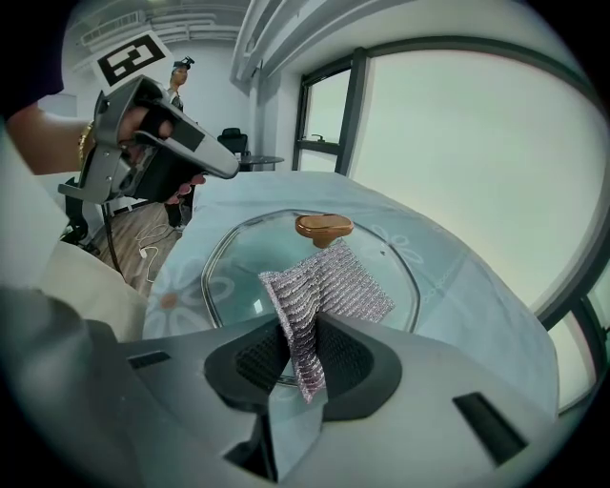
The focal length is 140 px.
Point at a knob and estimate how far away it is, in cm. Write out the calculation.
Location: (325, 226)
Opposite edges: (296, 231), (352, 231)
Size in pixels = 352 - 296 = 56 px
Real size ~ 6.7 cm
Depth = focal length * real size / size in pixels = 140 * 6.7 / 56 = 16.8 cm
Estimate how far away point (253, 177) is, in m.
0.57
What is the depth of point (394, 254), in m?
0.25
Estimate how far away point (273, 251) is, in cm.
22.1
